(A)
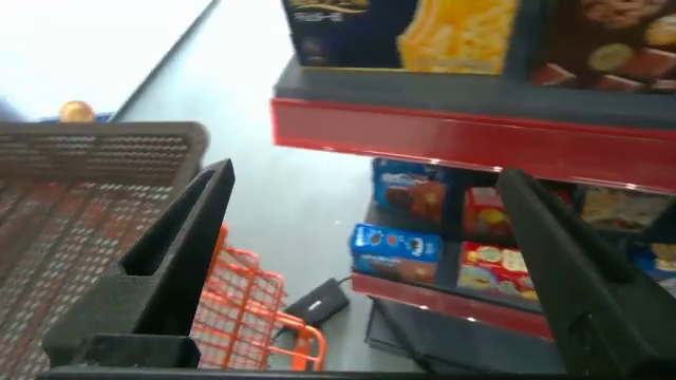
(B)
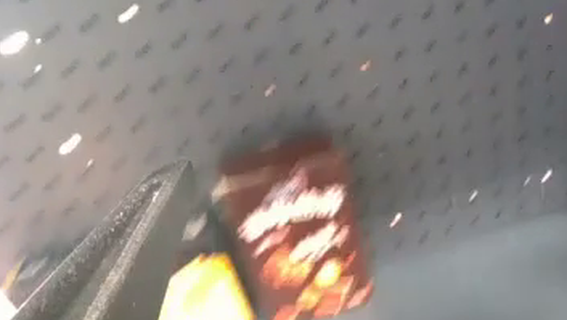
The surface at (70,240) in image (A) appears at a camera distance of 41.3 centimetres.
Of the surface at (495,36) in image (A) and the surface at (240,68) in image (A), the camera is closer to the surface at (495,36) in image (A).
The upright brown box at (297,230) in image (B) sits 38.2 centimetres from the camera.
